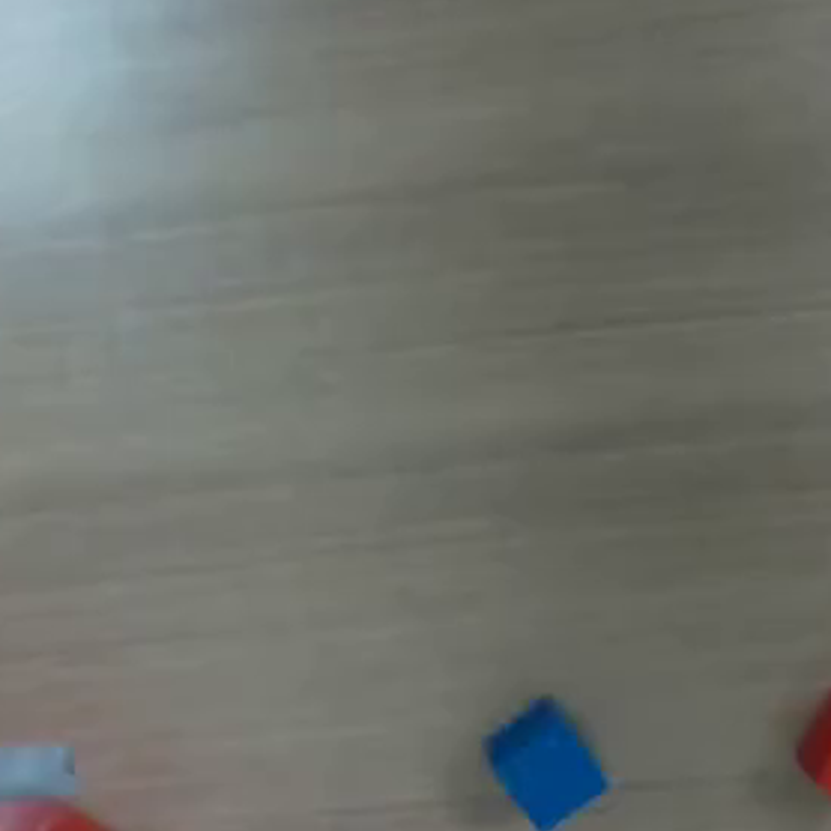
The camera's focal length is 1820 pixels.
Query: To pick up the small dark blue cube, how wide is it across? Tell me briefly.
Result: About 2.6 cm across.
